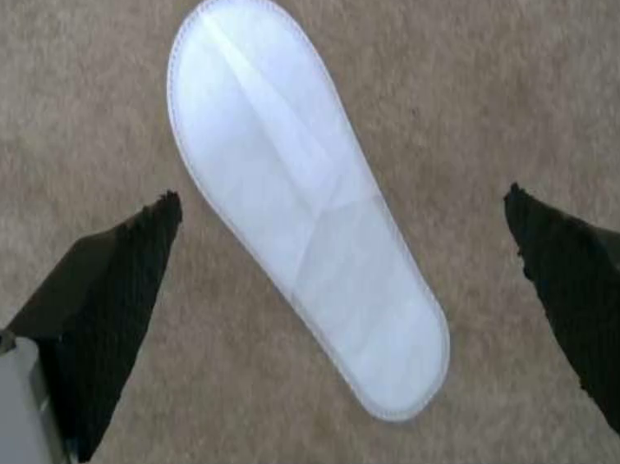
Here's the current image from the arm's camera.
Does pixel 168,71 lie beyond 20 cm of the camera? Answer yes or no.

yes

